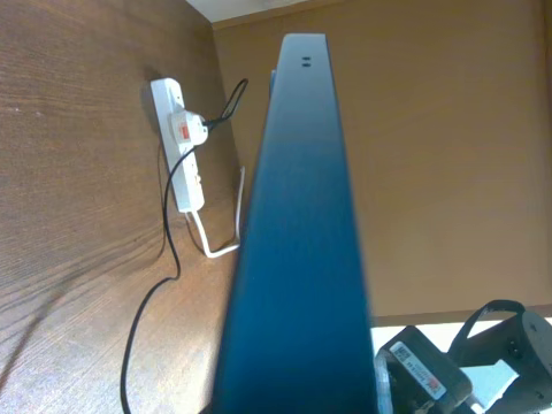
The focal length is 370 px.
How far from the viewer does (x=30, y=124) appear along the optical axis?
1.122ft

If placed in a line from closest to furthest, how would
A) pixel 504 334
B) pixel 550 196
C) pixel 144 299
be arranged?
pixel 504 334 < pixel 144 299 < pixel 550 196

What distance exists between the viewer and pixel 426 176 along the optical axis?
894 mm

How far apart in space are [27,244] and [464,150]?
2.854 feet

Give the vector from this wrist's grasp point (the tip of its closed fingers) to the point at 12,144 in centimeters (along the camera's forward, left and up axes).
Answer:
(22.6, 22.2, 8.5)

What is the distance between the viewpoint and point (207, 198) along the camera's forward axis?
0.727m

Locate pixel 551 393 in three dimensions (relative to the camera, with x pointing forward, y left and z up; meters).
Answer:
(0.205, -0.162, -0.110)

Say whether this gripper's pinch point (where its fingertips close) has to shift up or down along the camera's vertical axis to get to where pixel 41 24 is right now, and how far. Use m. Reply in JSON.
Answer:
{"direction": "up", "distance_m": 0.209}

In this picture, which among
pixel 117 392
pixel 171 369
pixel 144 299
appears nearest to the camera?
pixel 117 392

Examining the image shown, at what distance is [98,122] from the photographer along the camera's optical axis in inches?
17.17

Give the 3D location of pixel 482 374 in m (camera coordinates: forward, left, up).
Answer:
(0.188, -0.109, -0.089)

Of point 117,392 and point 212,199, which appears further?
point 212,199

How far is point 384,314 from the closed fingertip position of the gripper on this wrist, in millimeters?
962

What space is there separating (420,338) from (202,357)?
48.3 cm

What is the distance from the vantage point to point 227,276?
0.769 m

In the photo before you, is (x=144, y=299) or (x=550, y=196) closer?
(x=144, y=299)

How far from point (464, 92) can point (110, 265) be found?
0.824m

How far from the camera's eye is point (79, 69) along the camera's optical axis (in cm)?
41.9

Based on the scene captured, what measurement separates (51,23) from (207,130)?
0.258 m

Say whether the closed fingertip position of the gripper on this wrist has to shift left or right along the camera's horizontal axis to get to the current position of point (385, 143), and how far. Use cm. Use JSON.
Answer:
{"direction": "right", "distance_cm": 26.5}

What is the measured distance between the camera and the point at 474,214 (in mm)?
884

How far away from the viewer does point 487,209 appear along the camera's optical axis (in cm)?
87.6

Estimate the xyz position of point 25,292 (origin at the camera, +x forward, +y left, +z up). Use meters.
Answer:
(0.310, 0.198, -0.068)

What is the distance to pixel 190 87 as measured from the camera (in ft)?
2.401

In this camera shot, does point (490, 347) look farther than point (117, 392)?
No

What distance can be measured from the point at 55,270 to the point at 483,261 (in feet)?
2.986

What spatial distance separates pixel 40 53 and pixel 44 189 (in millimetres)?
132
